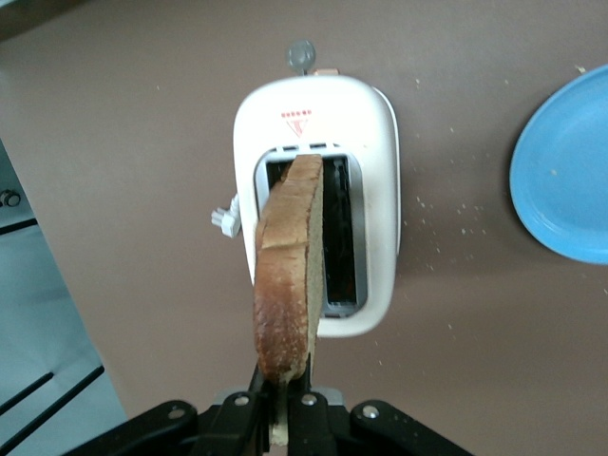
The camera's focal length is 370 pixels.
Between the brown bread slice at (285, 275) and the white toaster at (380, 153), the one that lies farther from the camera is the white toaster.
Seen from the camera, the surface at (151, 427) lies at a depth of 4 in.
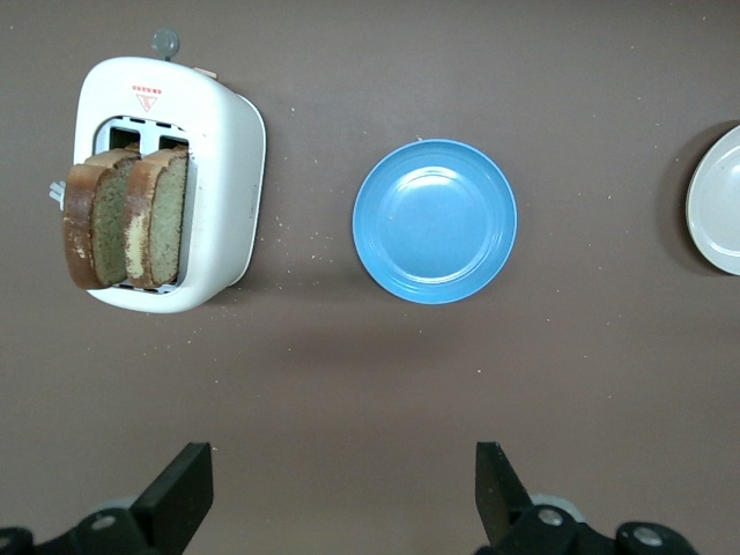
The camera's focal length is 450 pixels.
Between the surface at (134, 343) and the toaster at (227, 174), the one that lies farther from the camera is the surface at (134, 343).
Seen from the camera, the surface at (332, 298) lies at a depth of 23 in.
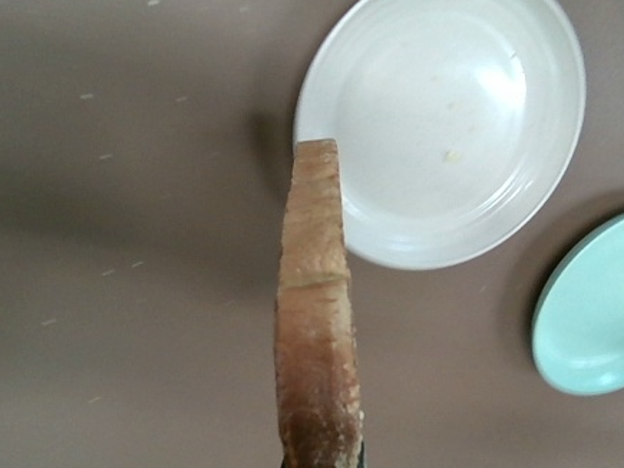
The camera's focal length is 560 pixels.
Between the surface at (59, 43) and the surface at (520, 117), the one that lies farther from the camera is the surface at (520, 117).
Seen from the camera, the surface at (122, 411) lies at a depth of 17 in.
